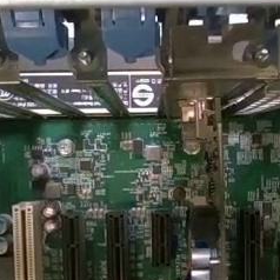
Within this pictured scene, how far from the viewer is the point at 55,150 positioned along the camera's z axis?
21.8 centimetres

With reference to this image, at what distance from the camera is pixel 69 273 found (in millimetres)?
212

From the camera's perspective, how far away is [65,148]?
8.56 inches

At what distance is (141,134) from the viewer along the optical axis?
21.8 cm

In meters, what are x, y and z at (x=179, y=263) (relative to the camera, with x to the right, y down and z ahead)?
(0.019, 0.058, 0.215)

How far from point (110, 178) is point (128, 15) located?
0.13 meters

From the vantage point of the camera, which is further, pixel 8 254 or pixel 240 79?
pixel 8 254

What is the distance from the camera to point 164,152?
21.7 centimetres

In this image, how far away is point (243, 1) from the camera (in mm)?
67

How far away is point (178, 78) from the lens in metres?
0.11

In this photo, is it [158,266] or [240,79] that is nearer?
[240,79]

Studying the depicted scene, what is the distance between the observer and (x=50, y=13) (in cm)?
9.5

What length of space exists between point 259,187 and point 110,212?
0.07 meters

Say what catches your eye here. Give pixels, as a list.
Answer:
- gpu (198, 279)

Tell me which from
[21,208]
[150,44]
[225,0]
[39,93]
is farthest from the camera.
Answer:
[21,208]

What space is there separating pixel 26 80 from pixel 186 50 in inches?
1.58

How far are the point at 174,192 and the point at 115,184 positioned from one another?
0.091 ft

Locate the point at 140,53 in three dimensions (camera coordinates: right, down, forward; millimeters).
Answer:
(0, -18, 101)
